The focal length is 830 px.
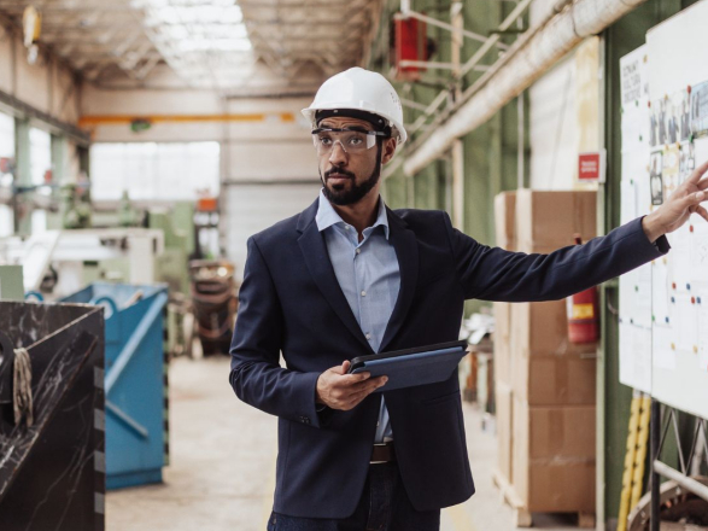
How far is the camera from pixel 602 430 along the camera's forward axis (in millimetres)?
4681

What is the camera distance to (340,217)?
2040 mm

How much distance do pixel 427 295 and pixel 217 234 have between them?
21.3 meters

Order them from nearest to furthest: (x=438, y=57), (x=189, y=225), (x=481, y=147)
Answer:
(x=481, y=147), (x=438, y=57), (x=189, y=225)

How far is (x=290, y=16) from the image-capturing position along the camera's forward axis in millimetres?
18088

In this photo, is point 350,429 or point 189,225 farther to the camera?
point 189,225

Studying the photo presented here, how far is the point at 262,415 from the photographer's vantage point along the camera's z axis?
867 centimetres

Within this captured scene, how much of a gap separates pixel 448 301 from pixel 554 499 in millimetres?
3270

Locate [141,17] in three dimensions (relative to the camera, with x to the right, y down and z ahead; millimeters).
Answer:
(-4533, -5287, 17713)

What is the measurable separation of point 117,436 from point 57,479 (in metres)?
3.13

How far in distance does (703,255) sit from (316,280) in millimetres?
1962

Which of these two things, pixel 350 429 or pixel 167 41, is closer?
pixel 350 429

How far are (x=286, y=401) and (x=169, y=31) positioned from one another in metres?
18.0

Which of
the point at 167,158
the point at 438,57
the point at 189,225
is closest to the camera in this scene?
the point at 438,57

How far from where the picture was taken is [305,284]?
6.42 feet

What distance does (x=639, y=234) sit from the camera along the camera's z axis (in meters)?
1.98

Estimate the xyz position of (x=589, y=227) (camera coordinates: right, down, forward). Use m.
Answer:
(1.40, -0.22, 5.01)

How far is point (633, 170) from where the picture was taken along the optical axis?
13.5 ft

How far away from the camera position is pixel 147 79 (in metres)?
23.4

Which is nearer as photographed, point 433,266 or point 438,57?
point 433,266

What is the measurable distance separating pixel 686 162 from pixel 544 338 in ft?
5.69

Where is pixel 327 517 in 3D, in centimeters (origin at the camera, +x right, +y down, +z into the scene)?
(-6, 58, 188)

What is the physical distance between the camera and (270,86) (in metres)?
23.1
